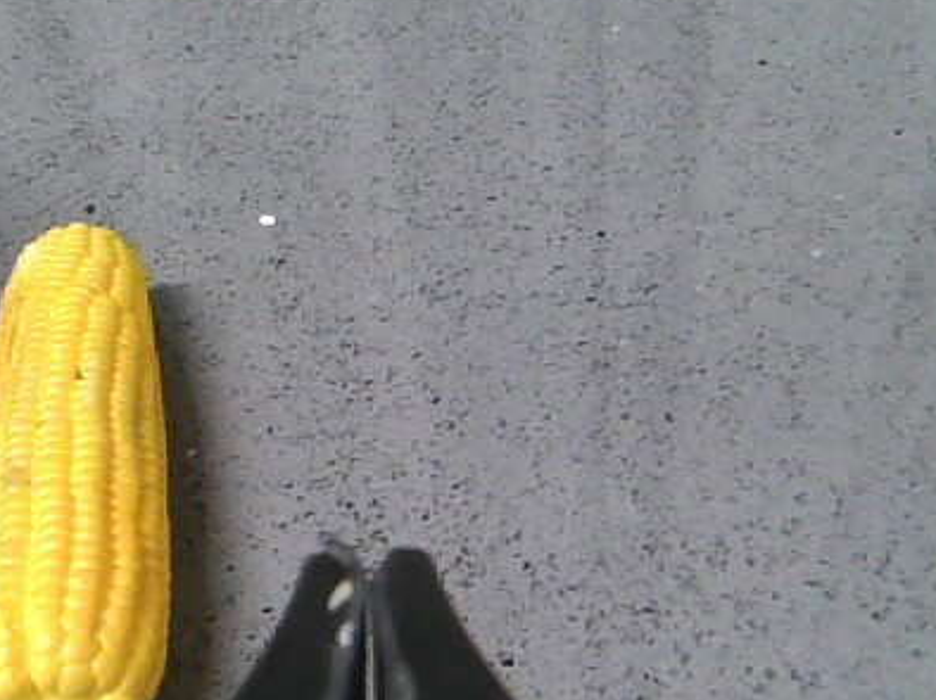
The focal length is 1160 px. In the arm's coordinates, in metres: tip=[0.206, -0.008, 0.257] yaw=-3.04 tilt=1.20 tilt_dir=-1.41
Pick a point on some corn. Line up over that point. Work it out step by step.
Corn: pixel (51, 641)
Where the gripper would land: below the image
Error right in the image ≈ -0.080 m
Error up in the image ≈ 0.070 m
Image right, in the arm's axes = (cos(yaw), sin(yaw)) = (cos(-3.04), sin(-3.04)) = (-0.995, -0.101)
Image up, in the arm's axes = (-sin(yaw), cos(yaw)) = (0.101, -0.995)
Move = error right · image right + error up · image up = -0.080 · (-0.995, -0.101) + 0.070 · (0.101, -0.995) = (0.087, -0.062) m
New position = tip + move = (0.206, -0.008) + (0.087, -0.062) = (0.293, -0.070) m
Length of the move = √(0.087² + (-0.062)²) = 0.107 m
Lined up already (within 0.02 m)? 0.107 ≥ 0.02, so no
